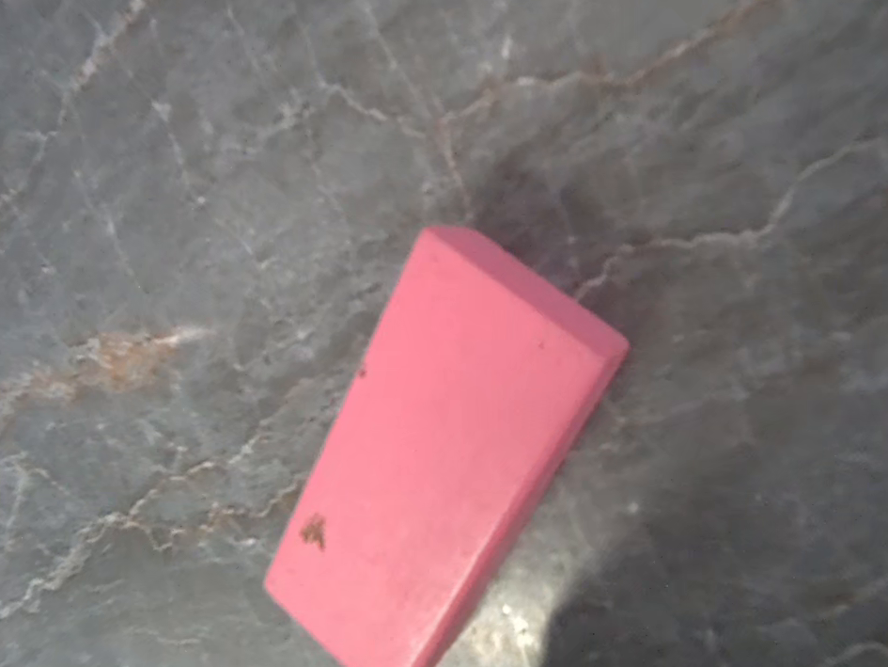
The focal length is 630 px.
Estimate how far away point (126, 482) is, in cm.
12.9
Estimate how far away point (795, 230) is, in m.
0.08
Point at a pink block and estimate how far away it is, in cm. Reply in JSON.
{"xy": [487, 371], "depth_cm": 7.6}
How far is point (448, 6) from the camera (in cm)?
8.8
